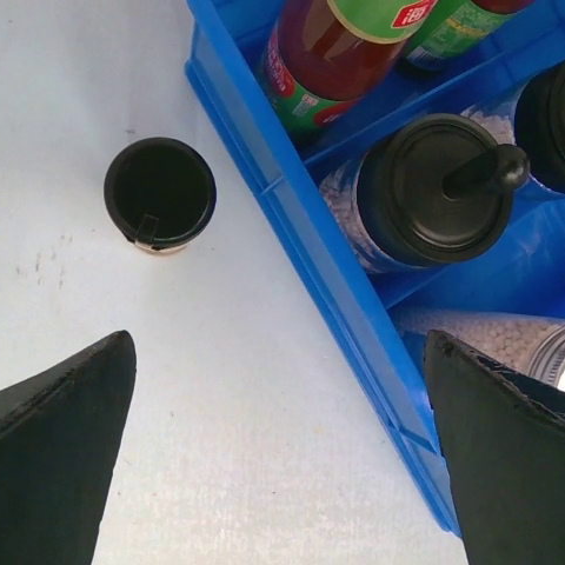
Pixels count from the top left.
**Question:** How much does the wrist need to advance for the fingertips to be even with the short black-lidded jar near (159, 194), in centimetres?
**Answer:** 6.3 centimetres

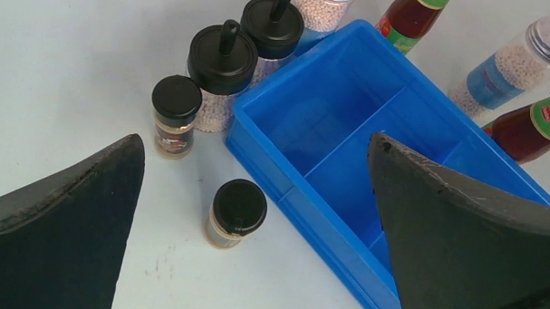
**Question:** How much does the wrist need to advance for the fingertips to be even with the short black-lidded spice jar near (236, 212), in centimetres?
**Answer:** 3.6 centimetres

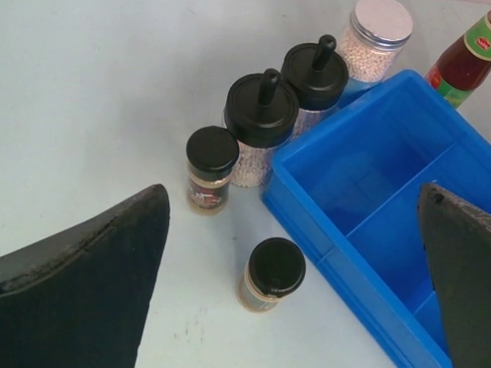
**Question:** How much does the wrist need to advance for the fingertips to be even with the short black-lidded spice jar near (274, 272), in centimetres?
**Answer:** 3.9 centimetres

